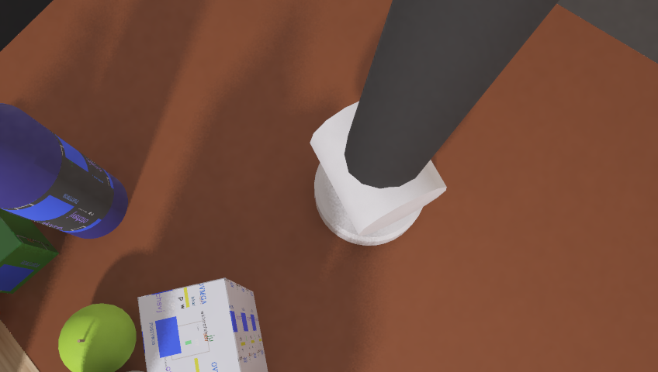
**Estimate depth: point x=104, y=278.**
I'd say 21.4 inches.

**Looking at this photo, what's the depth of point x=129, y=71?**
Its depth is about 24.0 inches.

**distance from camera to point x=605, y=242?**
It's about 22.1 inches away.

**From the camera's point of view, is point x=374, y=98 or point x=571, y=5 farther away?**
Point x=571, y=5 is farther.

